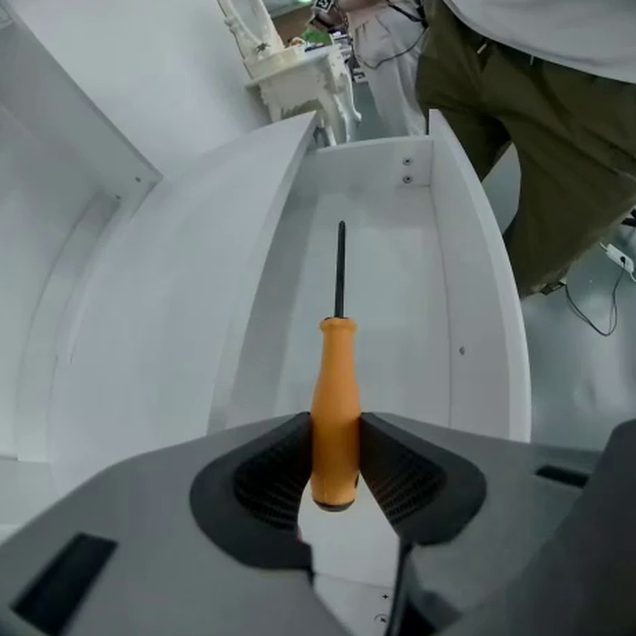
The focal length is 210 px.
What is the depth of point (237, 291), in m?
0.129
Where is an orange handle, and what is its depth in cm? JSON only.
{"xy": [337, 404], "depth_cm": 10.3}
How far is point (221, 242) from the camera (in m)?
0.156
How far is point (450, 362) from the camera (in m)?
0.189
